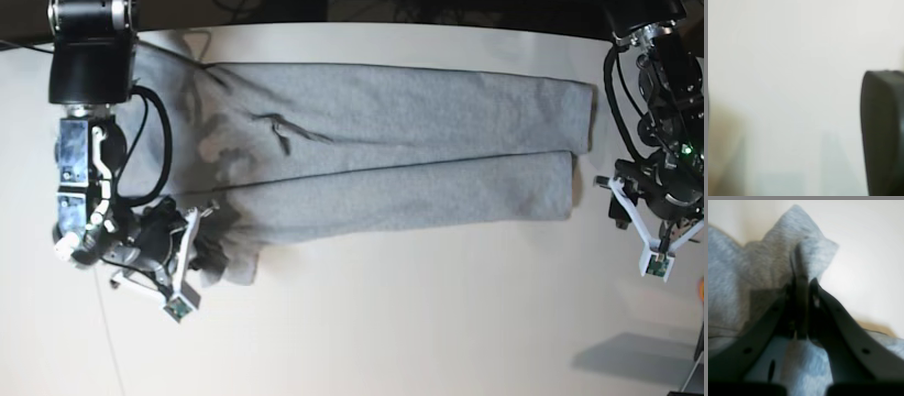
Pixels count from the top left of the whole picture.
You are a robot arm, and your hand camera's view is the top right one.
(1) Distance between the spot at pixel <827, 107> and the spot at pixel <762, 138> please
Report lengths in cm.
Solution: 6.3cm
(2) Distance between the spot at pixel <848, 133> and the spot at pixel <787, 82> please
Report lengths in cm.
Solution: 6.3cm
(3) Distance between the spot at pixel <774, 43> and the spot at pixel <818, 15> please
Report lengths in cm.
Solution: 4.2cm
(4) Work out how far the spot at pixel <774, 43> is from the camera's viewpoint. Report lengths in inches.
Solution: 10.8in
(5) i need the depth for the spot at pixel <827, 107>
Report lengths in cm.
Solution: 25.6cm
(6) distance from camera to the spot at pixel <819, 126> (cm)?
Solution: 25.9cm
